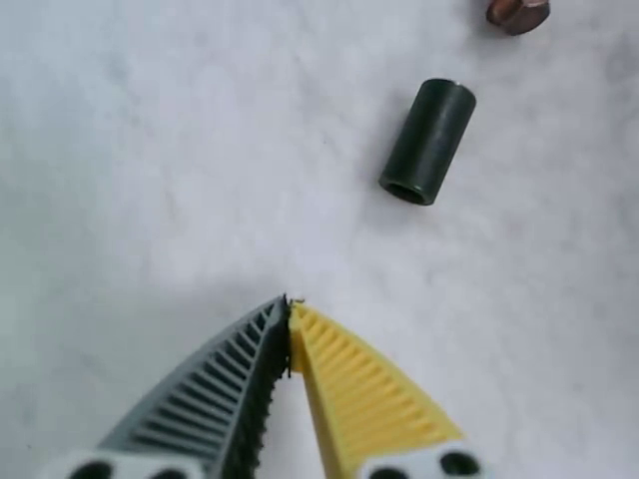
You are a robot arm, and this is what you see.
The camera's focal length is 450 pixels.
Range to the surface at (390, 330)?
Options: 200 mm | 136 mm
136 mm

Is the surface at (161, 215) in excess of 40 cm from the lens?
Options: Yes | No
No

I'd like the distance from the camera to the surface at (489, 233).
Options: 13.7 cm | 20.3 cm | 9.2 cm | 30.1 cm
13.7 cm

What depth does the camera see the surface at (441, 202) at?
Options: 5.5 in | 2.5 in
5.5 in

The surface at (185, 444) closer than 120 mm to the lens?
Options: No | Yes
Yes

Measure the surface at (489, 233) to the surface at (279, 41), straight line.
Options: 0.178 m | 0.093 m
0.093 m

